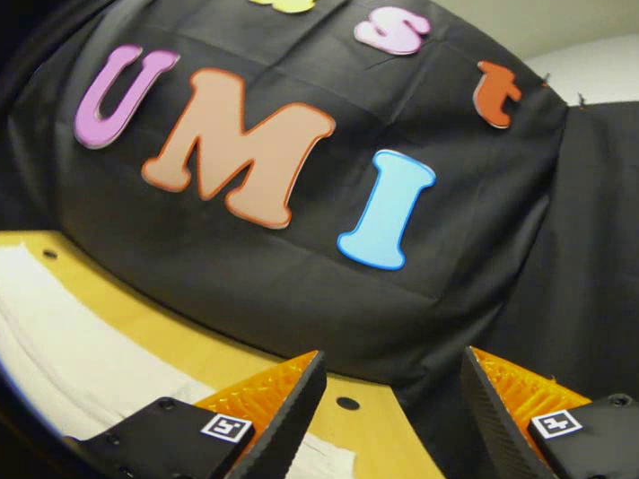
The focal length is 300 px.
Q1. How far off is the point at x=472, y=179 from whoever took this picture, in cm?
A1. About 66.3 centimeters from the camera.

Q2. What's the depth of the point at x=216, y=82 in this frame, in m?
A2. The point at x=216, y=82 sits about 0.533 meters away.

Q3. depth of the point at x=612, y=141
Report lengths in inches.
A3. That's 19.8 inches.

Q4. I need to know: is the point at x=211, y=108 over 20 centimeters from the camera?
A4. yes

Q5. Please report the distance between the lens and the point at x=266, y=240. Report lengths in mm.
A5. Around 607 millimeters.

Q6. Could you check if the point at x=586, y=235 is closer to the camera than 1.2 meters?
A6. yes

